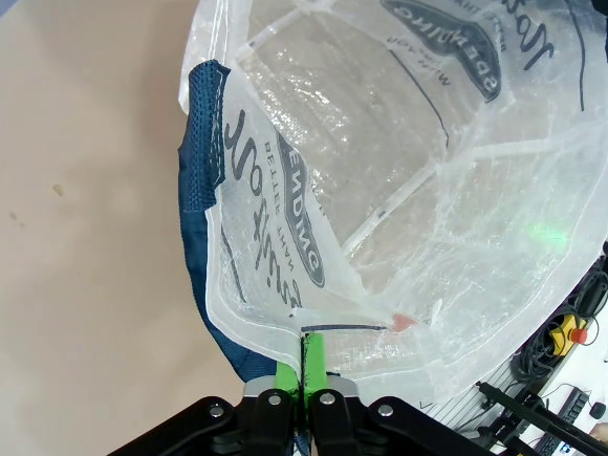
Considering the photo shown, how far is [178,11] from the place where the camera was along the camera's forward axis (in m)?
0.32

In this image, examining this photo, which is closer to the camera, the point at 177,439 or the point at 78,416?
the point at 177,439

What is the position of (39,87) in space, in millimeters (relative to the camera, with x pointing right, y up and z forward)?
(-258, 142, 289)

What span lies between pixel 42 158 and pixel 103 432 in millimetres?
311

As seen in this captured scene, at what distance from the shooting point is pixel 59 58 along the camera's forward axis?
0.29 metres

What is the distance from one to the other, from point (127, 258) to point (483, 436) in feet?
2.91

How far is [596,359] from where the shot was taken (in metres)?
0.76

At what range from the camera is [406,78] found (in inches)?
15.73

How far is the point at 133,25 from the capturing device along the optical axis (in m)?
0.31

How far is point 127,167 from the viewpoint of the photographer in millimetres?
333

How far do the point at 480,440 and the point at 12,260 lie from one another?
993mm

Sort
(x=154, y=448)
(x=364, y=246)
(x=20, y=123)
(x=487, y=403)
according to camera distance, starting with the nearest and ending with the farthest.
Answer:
(x=154, y=448), (x=20, y=123), (x=364, y=246), (x=487, y=403)

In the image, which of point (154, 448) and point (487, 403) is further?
point (487, 403)

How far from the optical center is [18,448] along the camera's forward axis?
31.9 cm

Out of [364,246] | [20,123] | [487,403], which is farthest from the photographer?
[487,403]

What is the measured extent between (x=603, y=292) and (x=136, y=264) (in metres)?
1.07

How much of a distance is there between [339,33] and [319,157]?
0.457 ft

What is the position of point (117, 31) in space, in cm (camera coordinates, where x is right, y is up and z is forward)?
(-18.2, 19.4, 30.6)

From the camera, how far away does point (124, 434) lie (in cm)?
36.5

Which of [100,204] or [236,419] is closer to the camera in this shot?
[236,419]

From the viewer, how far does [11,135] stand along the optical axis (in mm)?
287

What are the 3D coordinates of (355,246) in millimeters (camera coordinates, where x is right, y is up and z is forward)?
(57, -21, 414)

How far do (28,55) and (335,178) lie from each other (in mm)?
352
